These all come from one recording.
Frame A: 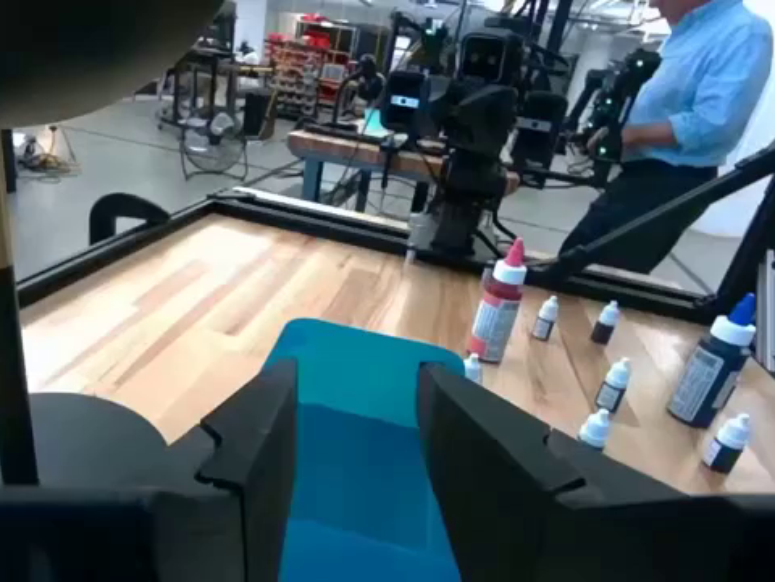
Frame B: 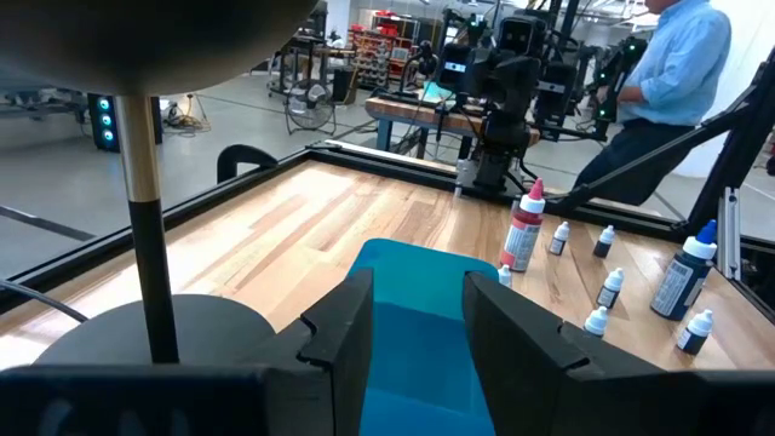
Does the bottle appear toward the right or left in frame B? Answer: right
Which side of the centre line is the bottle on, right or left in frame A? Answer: right
